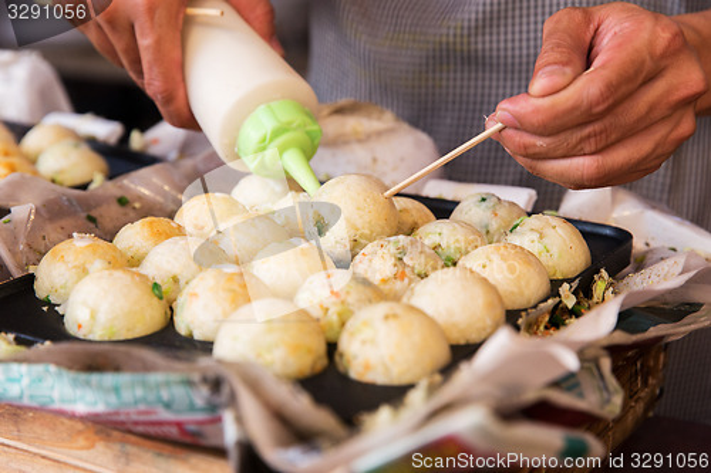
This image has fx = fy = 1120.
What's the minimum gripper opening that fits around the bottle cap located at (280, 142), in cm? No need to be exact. 4 centimetres
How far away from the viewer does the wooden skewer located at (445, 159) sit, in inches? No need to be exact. 20 inches
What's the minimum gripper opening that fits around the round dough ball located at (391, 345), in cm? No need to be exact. 4 centimetres
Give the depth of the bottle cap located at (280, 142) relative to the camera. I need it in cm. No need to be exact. 56 centimetres
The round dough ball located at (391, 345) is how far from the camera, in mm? 422 millimetres
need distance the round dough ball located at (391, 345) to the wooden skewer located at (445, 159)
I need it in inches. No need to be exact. 5 inches
